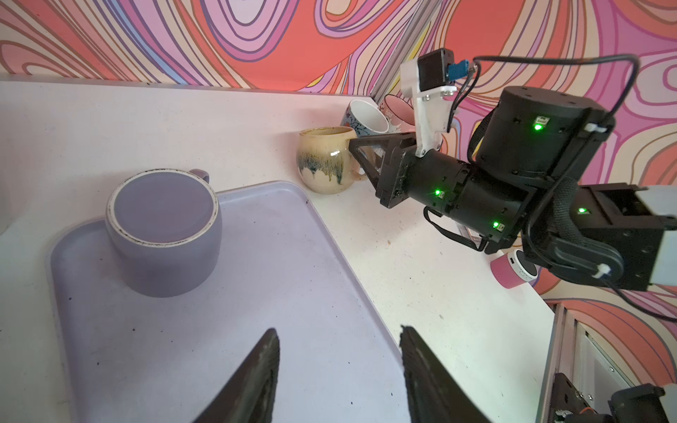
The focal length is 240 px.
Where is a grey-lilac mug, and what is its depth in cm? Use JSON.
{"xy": [163, 210], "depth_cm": 19.2}
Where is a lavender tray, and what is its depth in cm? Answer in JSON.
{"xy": [153, 354], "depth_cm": 20.5}
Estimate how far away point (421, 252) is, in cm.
44.2
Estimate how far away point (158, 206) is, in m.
0.192
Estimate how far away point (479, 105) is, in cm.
59.5
